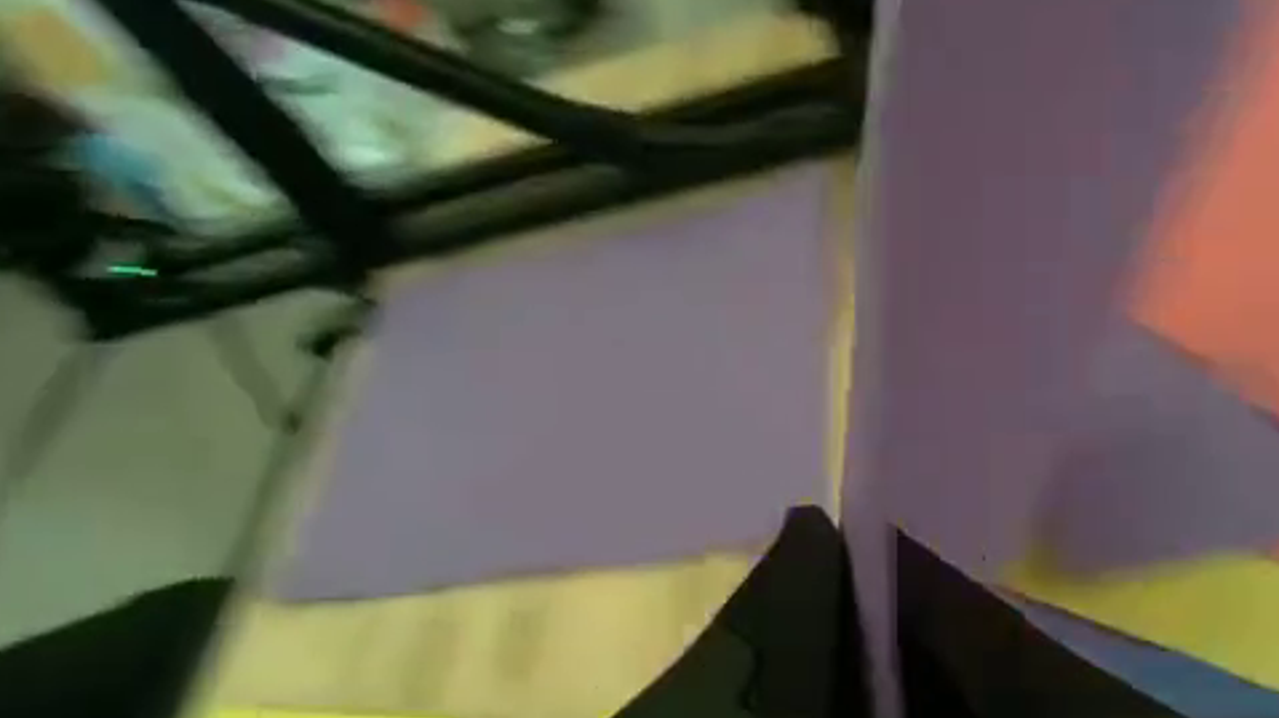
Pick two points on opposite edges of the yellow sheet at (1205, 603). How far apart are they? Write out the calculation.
Physical size ≈ 3.8 cm
Endpoints: (1188, 655), (1223, 554)
Size in pixels = √((1223 - 1188)² + (655 - 554)²) = 107 px
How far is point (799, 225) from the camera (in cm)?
48.0
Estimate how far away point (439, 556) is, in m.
0.43
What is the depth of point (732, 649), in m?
0.07
